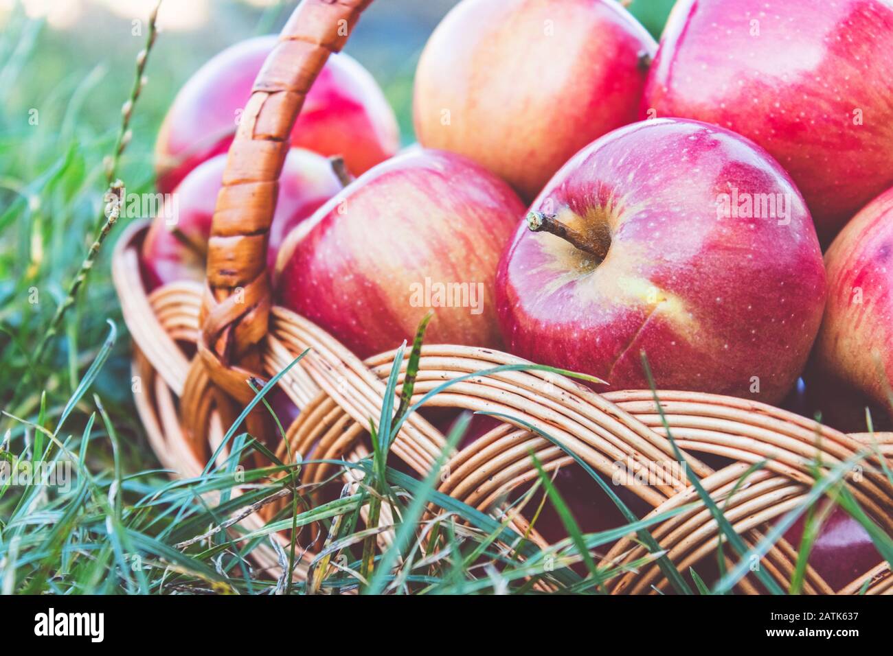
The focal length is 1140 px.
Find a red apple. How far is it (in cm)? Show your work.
Pixel: (668, 264)
Endpoints: (505, 256), (823, 272)
Size in the image = √((823 - 505)² + (272 - 256)²) = 318 px
Physical size ≈ 7.3 cm
Depth = focal length × physical size / size in the image = 1140 × 7.3 / 318 = 26.2 cm
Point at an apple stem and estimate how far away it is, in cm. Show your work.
Pixel: (563, 233)
Endpoints: (527, 214), (606, 254)
Size in the image = √((606 - 527)² + (254 - 214)²) = 89 px
Physical size ≈ 2.1 cm
Depth = focal length × physical size / size in the image = 1140 × 2.1 / 89 = 26.9 cm
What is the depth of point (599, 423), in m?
0.244
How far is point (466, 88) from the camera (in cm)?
35.1
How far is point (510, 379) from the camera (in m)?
0.254
